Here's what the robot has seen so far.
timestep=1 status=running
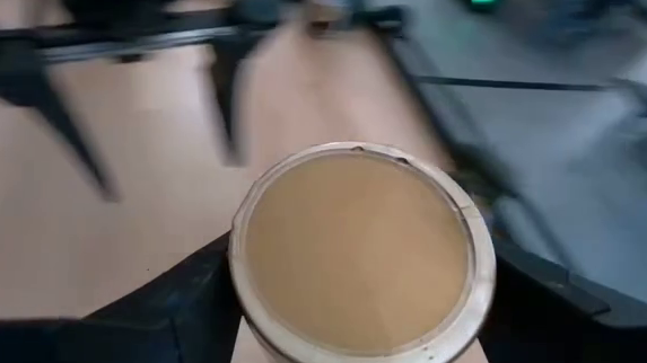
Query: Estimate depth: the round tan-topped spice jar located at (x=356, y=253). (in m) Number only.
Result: 0.082
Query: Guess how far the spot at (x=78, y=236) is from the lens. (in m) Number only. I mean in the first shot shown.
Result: 0.263
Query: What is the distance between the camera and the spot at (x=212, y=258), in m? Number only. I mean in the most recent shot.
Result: 0.082
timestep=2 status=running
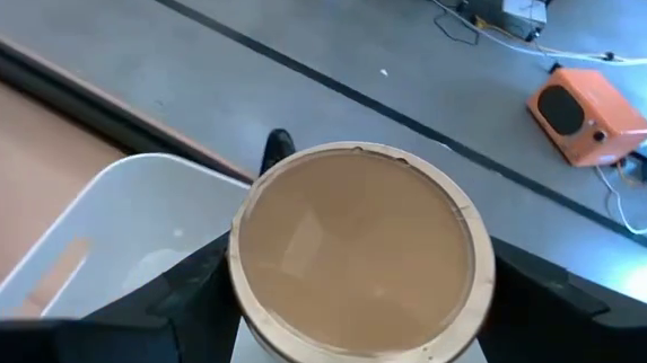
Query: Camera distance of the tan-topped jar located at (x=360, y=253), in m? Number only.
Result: 0.083
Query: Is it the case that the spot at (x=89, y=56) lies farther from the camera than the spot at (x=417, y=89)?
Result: no
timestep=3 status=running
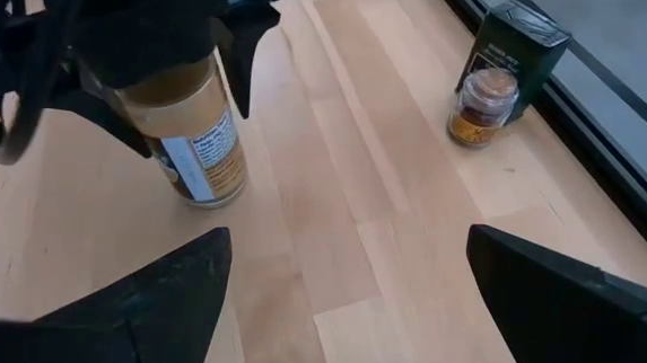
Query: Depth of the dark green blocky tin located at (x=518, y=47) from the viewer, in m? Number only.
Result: 0.271
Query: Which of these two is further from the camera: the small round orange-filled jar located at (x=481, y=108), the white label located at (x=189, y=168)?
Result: small round orange-filled jar
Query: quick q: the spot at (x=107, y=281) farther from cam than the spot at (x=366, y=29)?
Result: no
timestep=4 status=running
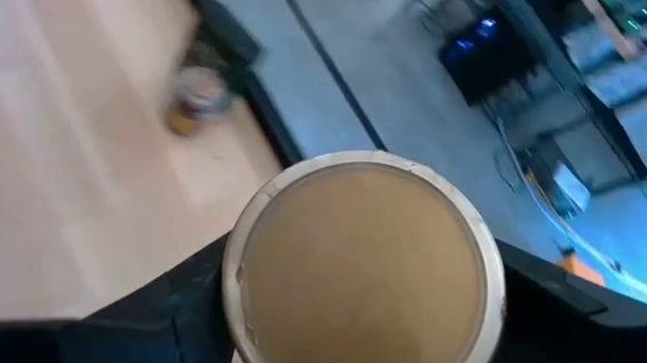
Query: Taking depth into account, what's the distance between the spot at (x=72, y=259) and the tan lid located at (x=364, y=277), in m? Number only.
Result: 0.245
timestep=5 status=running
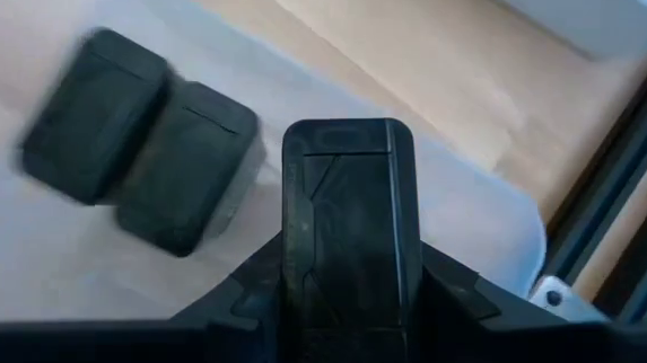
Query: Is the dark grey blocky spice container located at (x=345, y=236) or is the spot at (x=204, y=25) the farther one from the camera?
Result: spot at (x=204, y=25)
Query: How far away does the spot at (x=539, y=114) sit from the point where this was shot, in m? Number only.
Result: 0.235
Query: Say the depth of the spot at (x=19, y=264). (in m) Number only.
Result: 0.196
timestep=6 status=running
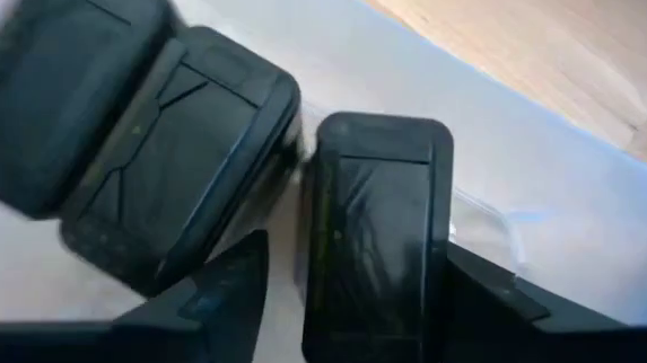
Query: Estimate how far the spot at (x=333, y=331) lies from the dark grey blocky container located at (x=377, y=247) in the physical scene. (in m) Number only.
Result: 0.022
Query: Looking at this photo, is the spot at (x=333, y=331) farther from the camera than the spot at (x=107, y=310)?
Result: no
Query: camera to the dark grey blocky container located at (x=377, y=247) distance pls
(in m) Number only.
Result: 0.085
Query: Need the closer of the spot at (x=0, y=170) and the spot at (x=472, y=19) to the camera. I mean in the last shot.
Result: spot at (x=0, y=170)
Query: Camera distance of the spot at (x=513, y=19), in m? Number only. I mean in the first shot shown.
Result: 3.367
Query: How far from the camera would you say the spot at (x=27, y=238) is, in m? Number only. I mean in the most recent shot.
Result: 0.159
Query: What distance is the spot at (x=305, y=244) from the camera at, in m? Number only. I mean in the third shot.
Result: 0.262
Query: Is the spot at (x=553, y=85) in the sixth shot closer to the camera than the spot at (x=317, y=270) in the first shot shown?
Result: no
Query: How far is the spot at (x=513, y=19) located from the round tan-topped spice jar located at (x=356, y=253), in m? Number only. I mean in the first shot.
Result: 3.988
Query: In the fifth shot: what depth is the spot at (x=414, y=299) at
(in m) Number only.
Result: 0.078
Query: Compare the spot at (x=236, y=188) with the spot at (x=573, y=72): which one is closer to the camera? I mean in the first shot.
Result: spot at (x=236, y=188)
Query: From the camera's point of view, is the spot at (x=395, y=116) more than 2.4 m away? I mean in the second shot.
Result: no
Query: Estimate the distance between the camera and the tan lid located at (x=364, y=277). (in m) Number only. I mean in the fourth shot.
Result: 0.076
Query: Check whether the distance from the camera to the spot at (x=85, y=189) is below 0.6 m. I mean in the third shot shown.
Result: yes
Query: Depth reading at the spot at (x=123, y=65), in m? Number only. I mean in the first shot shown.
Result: 0.385
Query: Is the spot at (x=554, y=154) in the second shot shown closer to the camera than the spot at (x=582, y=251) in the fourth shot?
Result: yes
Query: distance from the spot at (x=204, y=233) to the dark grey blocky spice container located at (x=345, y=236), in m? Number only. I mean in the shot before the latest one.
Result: 0.066
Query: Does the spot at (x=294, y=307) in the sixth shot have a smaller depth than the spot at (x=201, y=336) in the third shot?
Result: no
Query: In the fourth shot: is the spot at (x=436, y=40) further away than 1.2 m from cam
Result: yes
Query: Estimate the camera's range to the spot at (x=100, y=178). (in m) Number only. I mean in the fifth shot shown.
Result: 0.123
